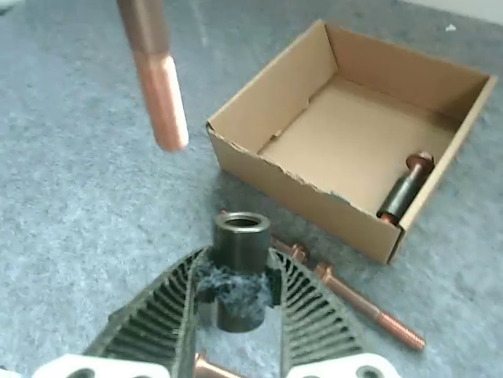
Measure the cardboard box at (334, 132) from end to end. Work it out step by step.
Real span ≈ 15.9 cm
Edges: (289, 208), (388, 43)
Span in the image = sqrt((388 - 289)^2 + (208 - 43)^2) = 192 px
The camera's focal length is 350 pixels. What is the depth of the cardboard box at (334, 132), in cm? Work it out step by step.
Distance from the camera = focal length * real span / span in the image = 350 * 15.9 / 192 = 29.0 cm
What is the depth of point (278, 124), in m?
0.306
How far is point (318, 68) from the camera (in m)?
0.321
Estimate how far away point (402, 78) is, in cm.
30.1
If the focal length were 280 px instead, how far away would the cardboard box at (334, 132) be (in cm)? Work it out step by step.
Distance from the camera = focal length * real span / span in the image = 280 * 15.9 / 192 = 23.2 cm
